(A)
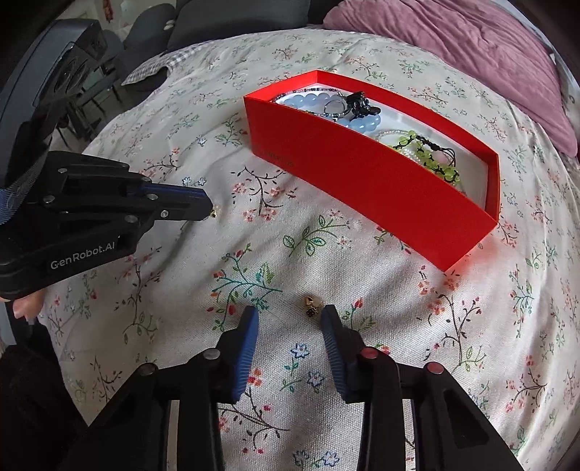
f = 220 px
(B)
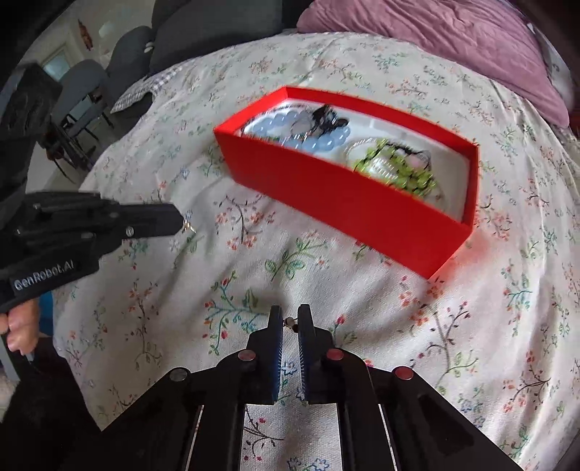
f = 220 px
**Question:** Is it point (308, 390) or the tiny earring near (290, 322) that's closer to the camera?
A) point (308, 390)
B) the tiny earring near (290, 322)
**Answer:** A

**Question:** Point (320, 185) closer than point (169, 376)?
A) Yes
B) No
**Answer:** B

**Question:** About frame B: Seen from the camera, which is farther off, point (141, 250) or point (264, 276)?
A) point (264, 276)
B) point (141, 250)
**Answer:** B

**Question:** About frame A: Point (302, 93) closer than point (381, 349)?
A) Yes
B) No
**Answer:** B

